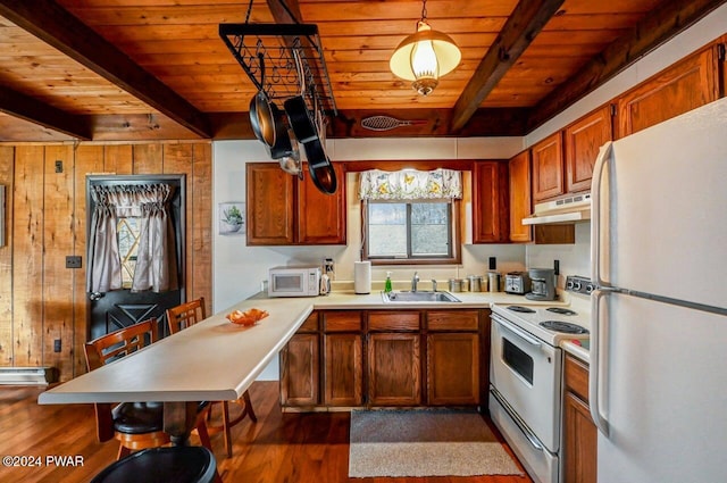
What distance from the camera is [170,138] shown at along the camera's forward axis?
9.91ft

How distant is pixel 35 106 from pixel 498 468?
4325 millimetres

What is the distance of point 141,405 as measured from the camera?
1.54 metres

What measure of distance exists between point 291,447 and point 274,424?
12.4 inches

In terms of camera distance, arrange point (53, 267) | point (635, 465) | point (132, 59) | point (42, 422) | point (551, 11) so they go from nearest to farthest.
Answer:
point (635, 465), point (551, 11), point (132, 59), point (42, 422), point (53, 267)

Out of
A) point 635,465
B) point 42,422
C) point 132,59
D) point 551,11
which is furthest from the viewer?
point 42,422

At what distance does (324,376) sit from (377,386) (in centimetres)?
43

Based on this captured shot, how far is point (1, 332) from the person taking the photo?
301 cm

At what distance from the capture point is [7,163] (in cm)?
304

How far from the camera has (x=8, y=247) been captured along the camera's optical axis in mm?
3035

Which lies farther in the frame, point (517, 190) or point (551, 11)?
point (517, 190)

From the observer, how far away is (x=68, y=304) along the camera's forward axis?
3031 mm

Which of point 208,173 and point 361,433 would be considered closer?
point 361,433

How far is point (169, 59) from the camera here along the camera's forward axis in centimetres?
207

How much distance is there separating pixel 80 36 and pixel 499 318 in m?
3.05

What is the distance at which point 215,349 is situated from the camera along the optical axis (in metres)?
1.38

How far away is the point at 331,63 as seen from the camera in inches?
83.6

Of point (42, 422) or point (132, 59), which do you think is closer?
point (132, 59)

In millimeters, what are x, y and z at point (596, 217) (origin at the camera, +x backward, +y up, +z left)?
(-1202, 91, -887)

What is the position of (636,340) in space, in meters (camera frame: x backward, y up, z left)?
(-1.04, -0.32, -0.89)

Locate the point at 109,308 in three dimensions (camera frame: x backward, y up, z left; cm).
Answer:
(-303, -64, 243)

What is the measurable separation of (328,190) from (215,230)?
1.46 metres

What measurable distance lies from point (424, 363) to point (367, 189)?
162 cm
